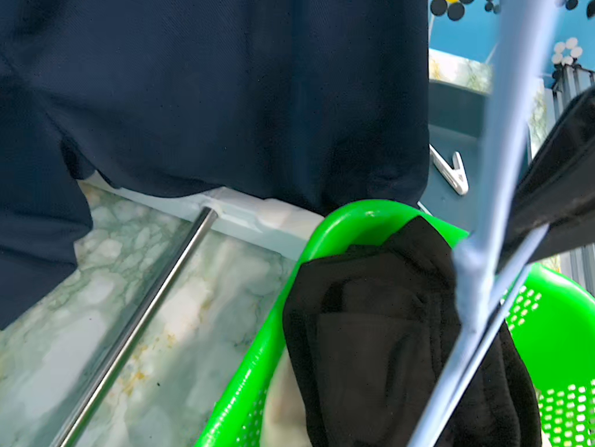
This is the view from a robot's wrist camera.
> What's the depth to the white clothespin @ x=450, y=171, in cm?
47.0 centimeters
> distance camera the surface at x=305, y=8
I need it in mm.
242 millimeters
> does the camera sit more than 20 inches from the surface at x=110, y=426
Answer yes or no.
no
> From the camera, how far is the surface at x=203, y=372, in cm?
35.7 centimeters
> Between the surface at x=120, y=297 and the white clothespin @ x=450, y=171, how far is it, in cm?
38.4 centimeters
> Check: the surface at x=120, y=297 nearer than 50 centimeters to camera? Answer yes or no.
yes
